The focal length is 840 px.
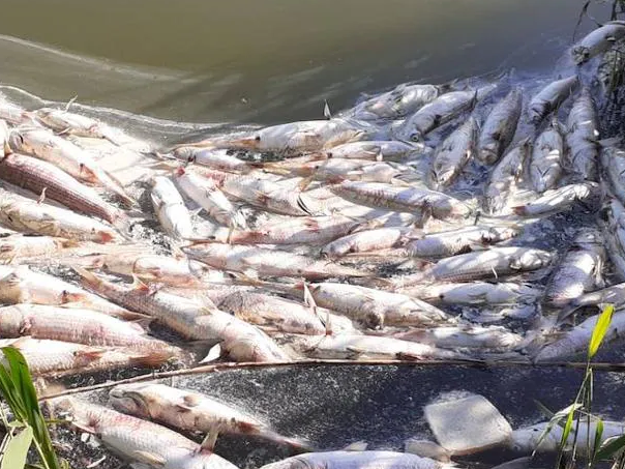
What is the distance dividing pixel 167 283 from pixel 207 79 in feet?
7.36

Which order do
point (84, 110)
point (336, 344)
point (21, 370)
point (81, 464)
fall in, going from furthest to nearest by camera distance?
point (84, 110) → point (336, 344) → point (81, 464) → point (21, 370)

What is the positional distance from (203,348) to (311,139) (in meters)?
1.78

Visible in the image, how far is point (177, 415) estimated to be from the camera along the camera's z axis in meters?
3.09

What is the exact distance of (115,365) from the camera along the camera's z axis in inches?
132

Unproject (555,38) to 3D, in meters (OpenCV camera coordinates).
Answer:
(1.69, -1.38, 6.01)

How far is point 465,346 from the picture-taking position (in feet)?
11.6

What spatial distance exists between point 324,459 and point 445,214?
1791 mm

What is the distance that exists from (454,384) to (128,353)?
1.29 metres

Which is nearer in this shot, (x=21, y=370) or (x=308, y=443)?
(x=21, y=370)

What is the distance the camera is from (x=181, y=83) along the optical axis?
5.58 metres

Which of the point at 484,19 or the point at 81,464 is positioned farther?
the point at 484,19

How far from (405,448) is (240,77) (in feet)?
10.7

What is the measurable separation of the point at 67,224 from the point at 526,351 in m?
2.19

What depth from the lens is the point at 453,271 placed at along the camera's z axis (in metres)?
3.96

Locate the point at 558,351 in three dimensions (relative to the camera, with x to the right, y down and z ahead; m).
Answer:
(0.97, 0.46, 3.50)

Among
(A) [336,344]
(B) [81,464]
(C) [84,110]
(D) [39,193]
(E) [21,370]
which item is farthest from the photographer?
(C) [84,110]

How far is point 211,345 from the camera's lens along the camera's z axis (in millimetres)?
3457

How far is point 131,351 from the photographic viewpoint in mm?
3393

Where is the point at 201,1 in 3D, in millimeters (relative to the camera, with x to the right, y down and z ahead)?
(-846, -1772, 6276)

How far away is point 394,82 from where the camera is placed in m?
5.62

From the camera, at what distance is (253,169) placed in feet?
15.3
